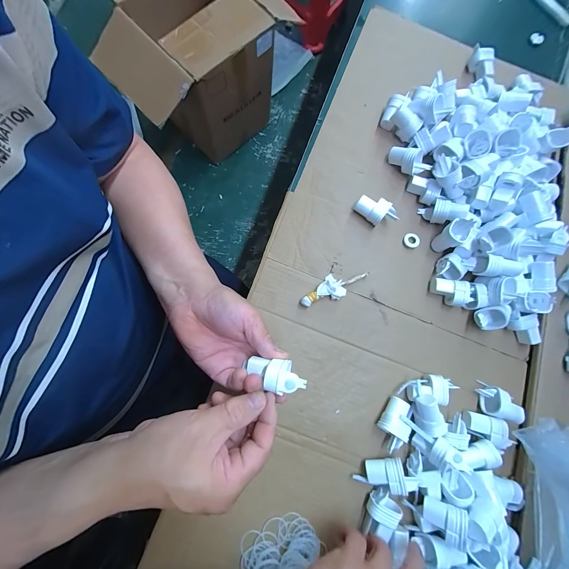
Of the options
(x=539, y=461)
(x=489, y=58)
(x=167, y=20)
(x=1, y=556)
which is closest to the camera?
(x=1, y=556)

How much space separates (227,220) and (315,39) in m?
1.005

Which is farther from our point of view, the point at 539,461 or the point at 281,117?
the point at 281,117

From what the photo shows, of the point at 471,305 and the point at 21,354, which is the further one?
the point at 471,305

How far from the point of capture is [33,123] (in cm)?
19.9

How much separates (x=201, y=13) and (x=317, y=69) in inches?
29.23

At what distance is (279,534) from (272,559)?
23 millimetres

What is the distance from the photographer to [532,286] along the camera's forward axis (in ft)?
1.232

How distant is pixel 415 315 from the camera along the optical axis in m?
0.376

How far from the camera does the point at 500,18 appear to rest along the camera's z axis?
0.541m

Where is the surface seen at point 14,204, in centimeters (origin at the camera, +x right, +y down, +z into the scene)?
(-20.6, -6.1, 19.9)

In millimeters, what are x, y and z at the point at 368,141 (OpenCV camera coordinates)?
(136, -232, 422)

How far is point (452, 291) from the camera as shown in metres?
0.361

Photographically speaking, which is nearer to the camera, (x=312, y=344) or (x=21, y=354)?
(x=21, y=354)

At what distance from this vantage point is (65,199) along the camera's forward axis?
23.4 cm

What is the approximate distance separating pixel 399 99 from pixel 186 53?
0.719 m

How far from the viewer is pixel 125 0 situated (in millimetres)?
814

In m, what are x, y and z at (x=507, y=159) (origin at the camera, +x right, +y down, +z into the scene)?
(0.315, -0.176, 0.368)

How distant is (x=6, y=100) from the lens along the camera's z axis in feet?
0.603

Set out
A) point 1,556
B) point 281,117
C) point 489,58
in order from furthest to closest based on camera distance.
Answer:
point 281,117 > point 489,58 > point 1,556

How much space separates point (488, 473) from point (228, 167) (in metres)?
1.240

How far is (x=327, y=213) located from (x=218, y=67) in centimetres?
72.7

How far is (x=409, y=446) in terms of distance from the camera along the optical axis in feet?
1.105
